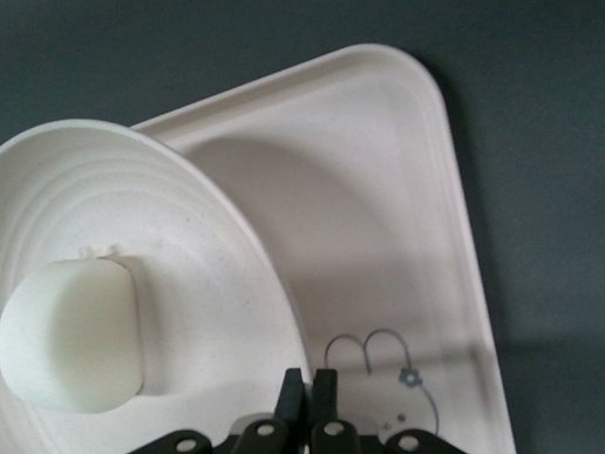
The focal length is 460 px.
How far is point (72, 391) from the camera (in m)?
0.15
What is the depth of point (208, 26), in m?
0.22
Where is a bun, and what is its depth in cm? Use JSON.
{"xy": [70, 334], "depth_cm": 15.2}
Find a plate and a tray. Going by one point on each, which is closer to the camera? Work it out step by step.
Plate: at (223, 265), depth ≈ 16.6 cm
Tray: at (399, 194), depth ≈ 19.4 cm
Comparison: 16.6 < 19.4
Answer: plate
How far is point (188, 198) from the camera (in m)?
0.16
